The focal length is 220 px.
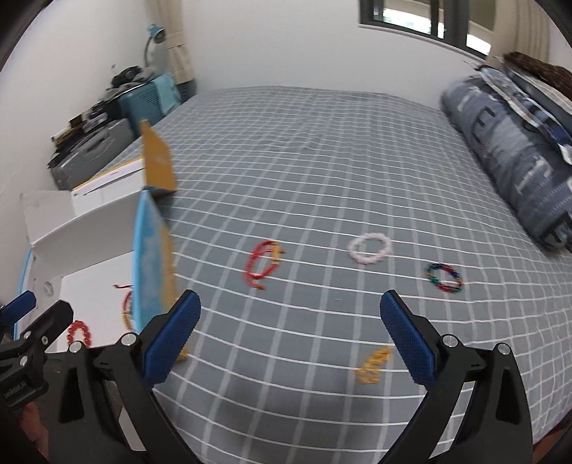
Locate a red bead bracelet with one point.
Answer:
[80, 330]

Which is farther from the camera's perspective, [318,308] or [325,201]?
[325,201]

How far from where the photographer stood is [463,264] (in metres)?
0.31

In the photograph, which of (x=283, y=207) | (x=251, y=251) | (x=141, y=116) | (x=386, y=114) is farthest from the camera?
(x=141, y=116)

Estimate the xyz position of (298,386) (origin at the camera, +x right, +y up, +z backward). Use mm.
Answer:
(13, -182, -216)

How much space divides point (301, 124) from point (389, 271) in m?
0.65

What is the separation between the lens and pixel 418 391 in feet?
0.62

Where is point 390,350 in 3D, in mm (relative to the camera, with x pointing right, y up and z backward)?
(134, -153, -235)

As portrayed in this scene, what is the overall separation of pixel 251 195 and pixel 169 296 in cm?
27.1

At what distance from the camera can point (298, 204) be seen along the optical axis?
0.44m

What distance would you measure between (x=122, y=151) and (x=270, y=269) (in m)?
1.01

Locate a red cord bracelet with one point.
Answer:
(263, 264)

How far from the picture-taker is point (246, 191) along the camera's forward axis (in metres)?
0.48

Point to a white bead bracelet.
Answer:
(370, 248)

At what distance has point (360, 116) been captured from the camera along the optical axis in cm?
78.8

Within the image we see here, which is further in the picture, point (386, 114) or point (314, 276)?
point (386, 114)

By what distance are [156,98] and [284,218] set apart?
1.09 m

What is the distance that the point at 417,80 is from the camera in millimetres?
771

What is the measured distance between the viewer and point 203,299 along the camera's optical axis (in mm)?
302

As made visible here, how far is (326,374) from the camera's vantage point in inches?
8.86

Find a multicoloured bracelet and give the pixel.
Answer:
(443,278)
